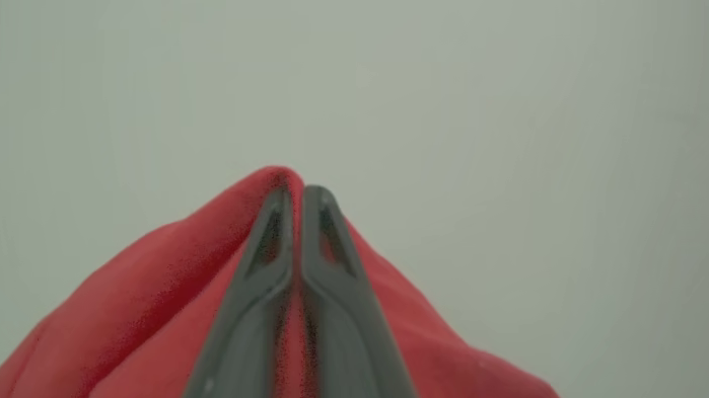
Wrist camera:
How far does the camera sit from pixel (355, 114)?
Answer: 48.1cm.
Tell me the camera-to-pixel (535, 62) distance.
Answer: 53.0cm.
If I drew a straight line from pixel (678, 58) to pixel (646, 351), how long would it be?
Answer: 31.7cm.
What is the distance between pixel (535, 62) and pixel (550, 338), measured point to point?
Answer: 28.5cm.
